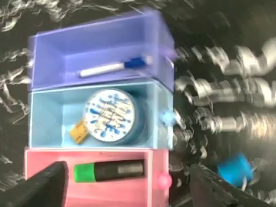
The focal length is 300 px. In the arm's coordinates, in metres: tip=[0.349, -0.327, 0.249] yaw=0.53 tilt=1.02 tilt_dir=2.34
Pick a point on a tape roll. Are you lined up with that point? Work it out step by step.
Tape roll: at (109, 117)
Where the gripper would land if lowered vertically: (200, 168)
Gap right in the image ≈ -0.089 m
Gap up in the image ≈ 0.057 m
Image right, in the arm's axes = (cos(yaw), sin(yaw)) = (cos(0.53), sin(0.53)) = (0.863, 0.506)
Image up, in the arm's axes = (-sin(yaw), cos(yaw)) = (-0.506, 0.863)
Move = gap right × image right + gap up × image up = -0.089 × (0.863, 0.506) + 0.057 × (-0.506, 0.863) = (-0.106, 0.004) m
New position = tip + move = (0.349, -0.327) + (-0.106, 0.004) = (0.243, -0.323) m
Length of the move = √((-0.106)² + 0.004²) = 0.106 m
Lined up (within 0.02 m)? 0.106 ≥ 0.02, so no
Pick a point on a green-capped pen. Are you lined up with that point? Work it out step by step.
Green-capped pen: at (97, 172)
Where the gripper would land if lowered vertically: (200, 168)
Gap right in the image ≈ -0.131 m
Gap up in the image ≈ -0.006 m
Image right, in the arm's axes = (cos(yaw), sin(yaw)) = (cos(0.53), sin(0.53)) = (0.863, 0.506)
Image up, in the arm's axes = (-sin(yaw), cos(yaw)) = (-0.506, 0.863)
Move = gap right × image right + gap up × image up = -0.131 × (0.863, 0.506) + (-0.006) × (-0.506, 0.863) = (-0.110, -0.071) m
New position = tip + move = (0.349, -0.327) + (-0.110, -0.071) = (0.239, -0.398) m
Length of the move = √((-0.110)² + (-0.071)²) = 0.131 m
Lined up (within 0.02 m)? 0.131 ≥ 0.02, so no
